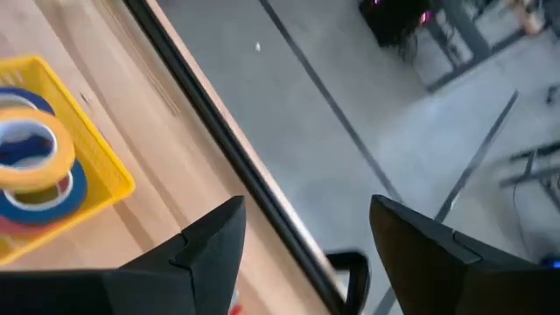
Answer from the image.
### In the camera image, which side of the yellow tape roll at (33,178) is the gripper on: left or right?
right

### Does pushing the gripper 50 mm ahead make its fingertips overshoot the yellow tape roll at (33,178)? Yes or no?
No

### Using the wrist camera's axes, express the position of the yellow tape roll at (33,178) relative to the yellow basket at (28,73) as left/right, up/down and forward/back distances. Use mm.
49 to the right, then 92 down, then 50 back

